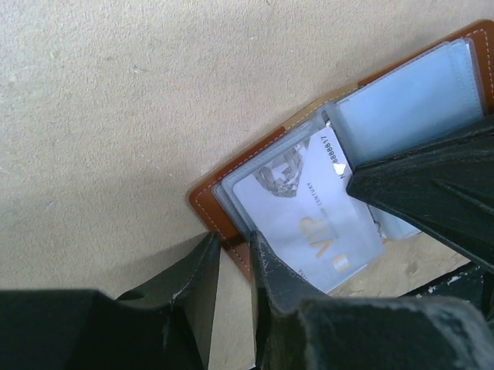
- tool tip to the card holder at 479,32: 14 cm
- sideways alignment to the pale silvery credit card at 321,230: 5 cm right
